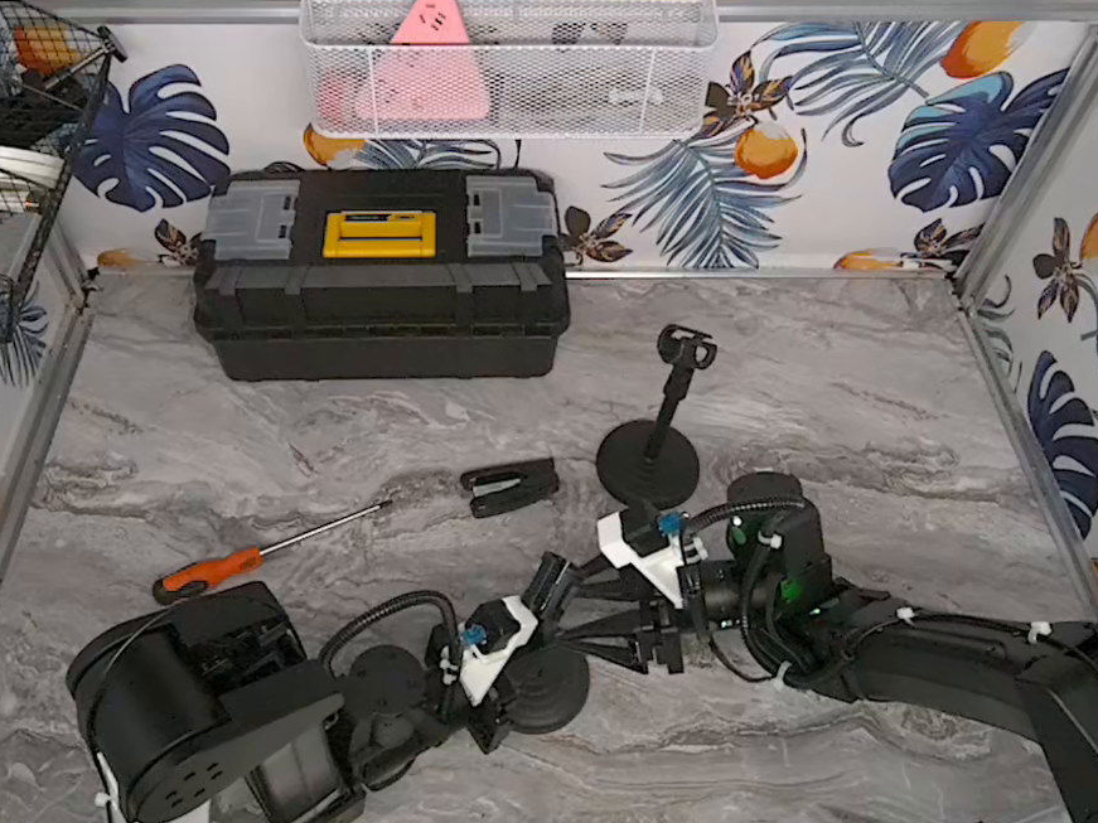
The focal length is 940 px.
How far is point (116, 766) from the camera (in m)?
0.48
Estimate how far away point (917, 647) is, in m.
0.59
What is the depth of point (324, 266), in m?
1.01
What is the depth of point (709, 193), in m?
1.18
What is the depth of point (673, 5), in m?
0.94
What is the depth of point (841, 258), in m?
1.28
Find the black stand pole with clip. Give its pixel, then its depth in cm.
(688, 351), 89.1 cm
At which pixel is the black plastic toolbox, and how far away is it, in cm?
(303, 272), 99.9 cm
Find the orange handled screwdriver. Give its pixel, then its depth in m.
(189, 575), 0.939 m
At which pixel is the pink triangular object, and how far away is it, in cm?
(429, 69), 91.4 cm
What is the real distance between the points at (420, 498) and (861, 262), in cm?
69.0
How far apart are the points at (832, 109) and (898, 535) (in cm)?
48.3
